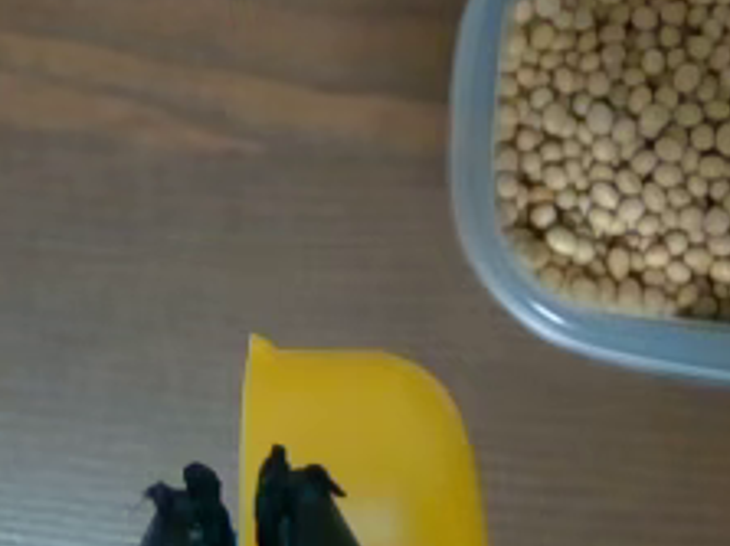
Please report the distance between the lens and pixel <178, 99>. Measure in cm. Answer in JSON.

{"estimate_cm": 33.5}

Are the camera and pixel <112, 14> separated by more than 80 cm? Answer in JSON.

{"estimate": false}

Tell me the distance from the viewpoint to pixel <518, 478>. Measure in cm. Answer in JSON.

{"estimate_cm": 33.5}

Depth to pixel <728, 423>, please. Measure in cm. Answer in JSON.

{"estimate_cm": 34.0}

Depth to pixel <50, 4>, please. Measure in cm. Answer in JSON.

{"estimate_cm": 33.4}

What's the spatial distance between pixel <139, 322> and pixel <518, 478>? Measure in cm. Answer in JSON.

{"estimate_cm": 12.5}

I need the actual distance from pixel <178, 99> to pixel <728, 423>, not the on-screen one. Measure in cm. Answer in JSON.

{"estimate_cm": 19.5}

